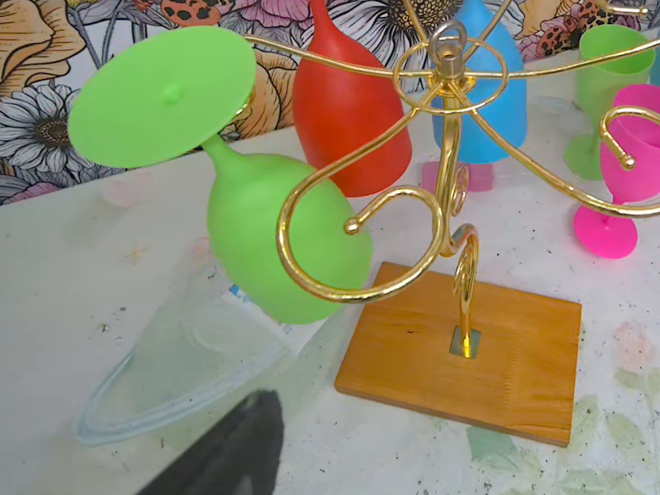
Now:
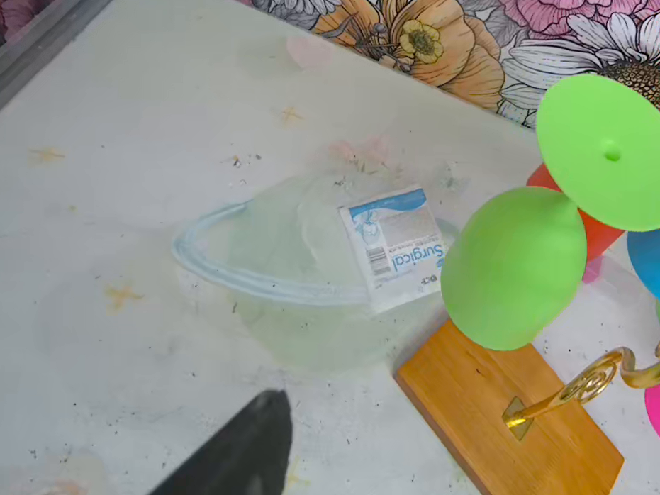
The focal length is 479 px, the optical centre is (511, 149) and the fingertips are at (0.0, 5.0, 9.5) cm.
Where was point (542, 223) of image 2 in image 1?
[229, 189]
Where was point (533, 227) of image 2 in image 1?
[227, 198]
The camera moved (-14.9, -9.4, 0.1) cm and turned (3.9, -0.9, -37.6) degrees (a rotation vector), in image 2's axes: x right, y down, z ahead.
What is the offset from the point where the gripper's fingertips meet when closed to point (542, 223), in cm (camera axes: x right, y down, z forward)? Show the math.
In image 1: (229, 189)
Lens distortion: small
Without the rotation = (229, 189) rotated by (-3.9, 0.9, 37.6) degrees = (263, 43)
Disparity in x = 263 − 542 = -279 px
Pixels from centre = 263 − 511 = -248 px
Depth = (focal length × move right − pixels from centre × move ahead) ÷ disparity = (479 × (-14.9) − (-248) × 0.1) ÷ (-279) = (-7137.1 − (-24.8)) ÷ (-279) = -7112.3 ÷ (-279) = 25.5 cm
Right of the camera ≈ 1.6 cm
Down from the camera ≈ 3.7 cm
Offset = (right, down, depth) − fingertips = (1.6, 3.7, 25.5) − (0.0, 5.0, 9.5) = (1.6, -1.3, 16.0) cm
Between the fingers? no
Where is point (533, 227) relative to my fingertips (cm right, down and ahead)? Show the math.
In image 1: (227, 198)
Lens distortion: small
Without the rotation = (227, 198) rotated by (-3.9, 0.9, 37.6) degrees = (256, 49)
Disparity in x = 256 − 533 = -277 px
Pixels from centre = 256 − 511 = -255 px
Depth = (focal length × move right − pixels from centre × move ahead) ÷ disparity = (479 × (-14.9) − (-255) × 0.1) ÷ (-277) = (-7137.1 − (-25.5)) ÷ (-277) = -7111.6 ÷ (-277) = 25.7 cm
Right of the camera ≈ 1.2 cm
Down from the camera ≈ 3.9 cm
Offset = (right, down, depth) − fingertips = (1.2, 3.9, 25.7) − (0.0, 5.0, 9.5) = (1.2, -1.1, 16.2) cm
Between the fingers? no
